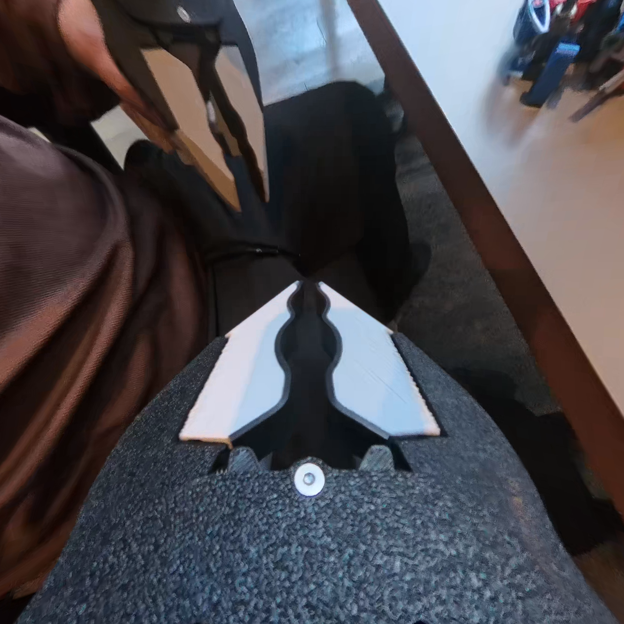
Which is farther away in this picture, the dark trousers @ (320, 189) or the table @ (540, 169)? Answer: Between the dark trousers @ (320, 189) and the table @ (540, 169), the object deeper in the scene is the dark trousers.
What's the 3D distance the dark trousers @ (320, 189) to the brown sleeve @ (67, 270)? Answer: Between the dark trousers @ (320, 189) and the brown sleeve @ (67, 270), the distance is 24.2 cm.
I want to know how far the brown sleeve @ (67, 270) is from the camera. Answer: The camera is separated from the brown sleeve @ (67, 270) by 13.5 cm.
